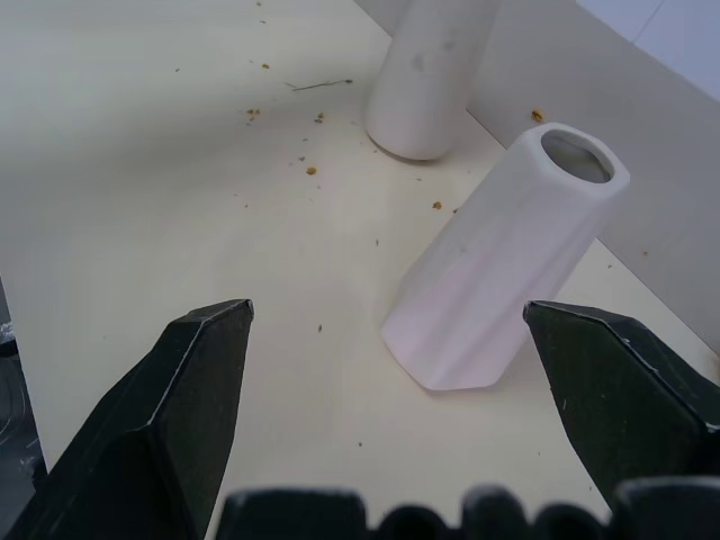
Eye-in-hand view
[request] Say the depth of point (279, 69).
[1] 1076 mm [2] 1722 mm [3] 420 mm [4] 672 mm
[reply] 3
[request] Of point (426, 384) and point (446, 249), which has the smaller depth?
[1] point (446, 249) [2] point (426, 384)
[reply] 1
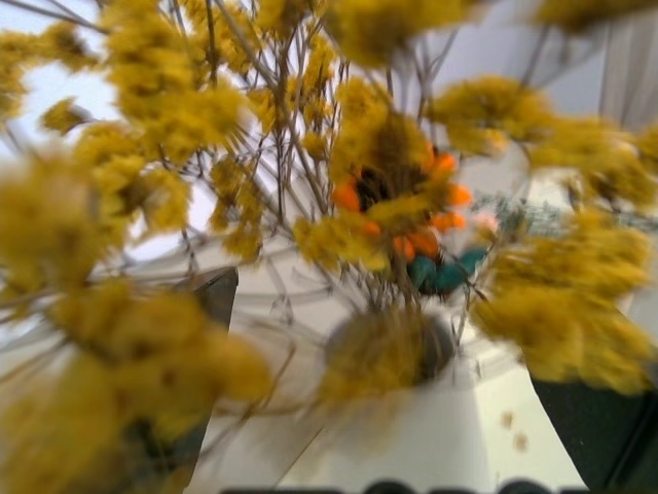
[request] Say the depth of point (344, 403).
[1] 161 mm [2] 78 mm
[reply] 1
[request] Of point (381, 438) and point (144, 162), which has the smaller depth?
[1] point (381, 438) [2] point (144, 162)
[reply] 2
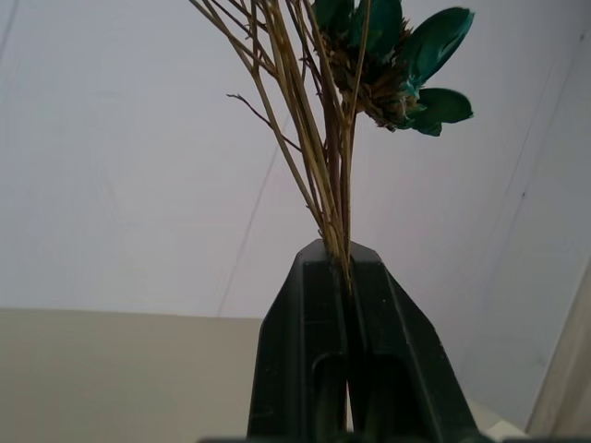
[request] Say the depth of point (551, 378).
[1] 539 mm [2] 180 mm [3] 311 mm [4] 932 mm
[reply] 4
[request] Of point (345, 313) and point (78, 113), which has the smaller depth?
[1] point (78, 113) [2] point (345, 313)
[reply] 2
